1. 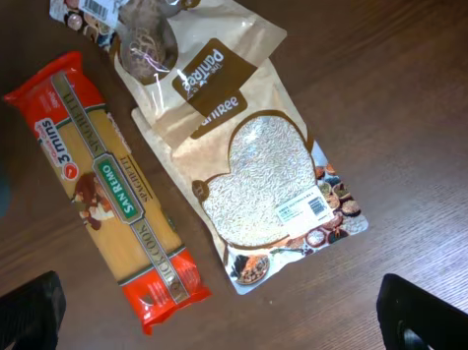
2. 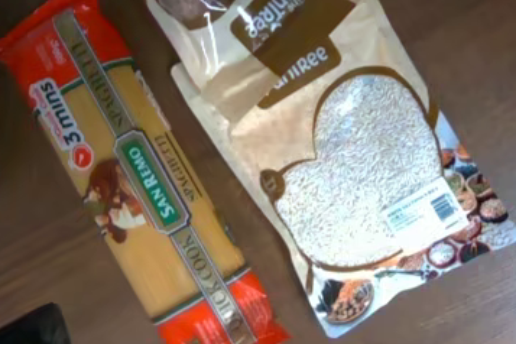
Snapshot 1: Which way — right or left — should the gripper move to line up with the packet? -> left
